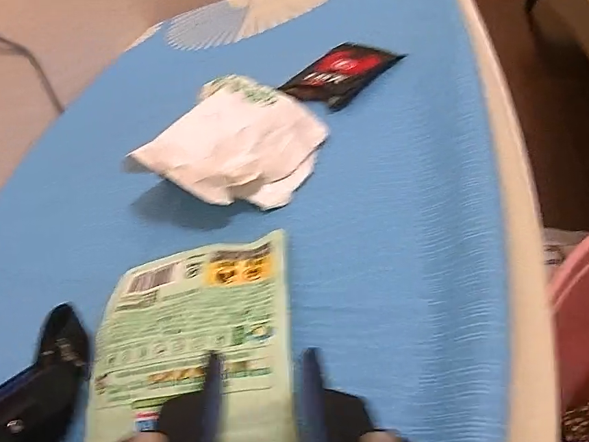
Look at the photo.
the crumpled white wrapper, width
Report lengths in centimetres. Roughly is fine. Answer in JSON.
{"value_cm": 8}
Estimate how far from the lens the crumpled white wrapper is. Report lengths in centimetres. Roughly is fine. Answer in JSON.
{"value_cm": 22}
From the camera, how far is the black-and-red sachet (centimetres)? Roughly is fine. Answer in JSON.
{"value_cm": 28}
